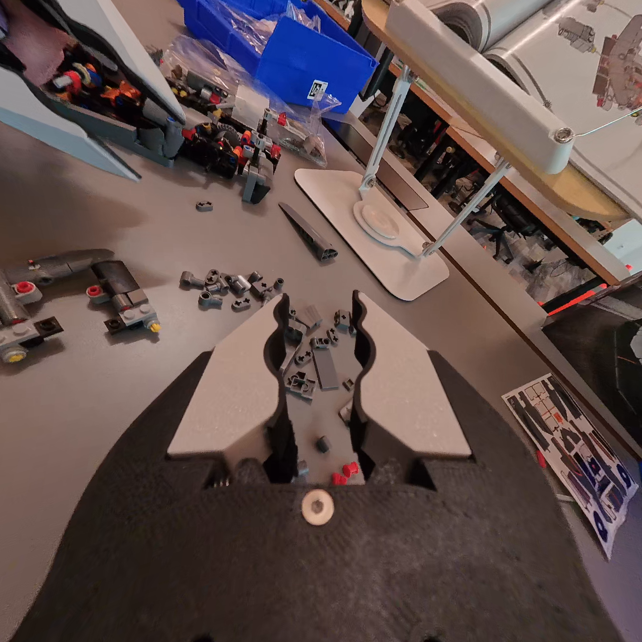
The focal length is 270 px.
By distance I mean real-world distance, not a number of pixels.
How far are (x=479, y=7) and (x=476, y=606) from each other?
334mm

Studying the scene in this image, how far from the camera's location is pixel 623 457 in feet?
1.148

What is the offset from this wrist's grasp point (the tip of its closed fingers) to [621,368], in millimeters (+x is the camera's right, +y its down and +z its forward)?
(435, 84, 238)

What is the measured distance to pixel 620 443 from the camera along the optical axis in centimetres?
36.7

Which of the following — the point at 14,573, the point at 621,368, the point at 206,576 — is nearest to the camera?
the point at 206,576

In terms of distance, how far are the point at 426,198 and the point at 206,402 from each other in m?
0.603

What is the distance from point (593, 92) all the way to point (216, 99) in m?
0.329

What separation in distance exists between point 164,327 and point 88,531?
13.7 centimetres

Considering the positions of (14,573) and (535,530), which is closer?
(535,530)

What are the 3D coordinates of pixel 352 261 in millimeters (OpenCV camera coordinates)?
(35, -67, 304)

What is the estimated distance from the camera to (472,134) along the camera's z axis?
64.54 inches

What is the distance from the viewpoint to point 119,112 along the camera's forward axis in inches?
9.38

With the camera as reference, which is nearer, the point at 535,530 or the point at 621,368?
the point at 535,530

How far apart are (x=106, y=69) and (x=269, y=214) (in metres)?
0.176

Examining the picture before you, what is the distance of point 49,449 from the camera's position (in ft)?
0.386

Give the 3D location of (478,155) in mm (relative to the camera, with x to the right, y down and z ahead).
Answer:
(798, -837, 1364)

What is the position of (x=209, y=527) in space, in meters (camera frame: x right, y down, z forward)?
(-0.019, 0.036, 0.047)

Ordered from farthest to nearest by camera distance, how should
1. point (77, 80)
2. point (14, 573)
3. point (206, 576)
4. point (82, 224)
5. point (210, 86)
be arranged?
point (210, 86) → point (77, 80) → point (82, 224) → point (14, 573) → point (206, 576)

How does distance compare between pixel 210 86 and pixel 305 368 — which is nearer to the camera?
pixel 305 368

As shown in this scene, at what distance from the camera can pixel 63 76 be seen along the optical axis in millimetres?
209

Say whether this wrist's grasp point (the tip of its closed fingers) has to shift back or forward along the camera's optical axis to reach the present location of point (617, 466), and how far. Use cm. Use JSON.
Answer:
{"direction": "forward", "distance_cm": 17.1}

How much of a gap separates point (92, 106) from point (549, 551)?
375mm

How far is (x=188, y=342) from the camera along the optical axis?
0.560 ft

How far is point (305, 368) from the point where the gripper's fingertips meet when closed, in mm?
71

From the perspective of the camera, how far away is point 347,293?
0.889ft

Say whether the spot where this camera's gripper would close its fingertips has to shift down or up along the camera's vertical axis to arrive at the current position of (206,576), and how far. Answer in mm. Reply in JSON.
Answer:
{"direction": "down", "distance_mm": 54}

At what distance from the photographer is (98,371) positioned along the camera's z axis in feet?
0.462
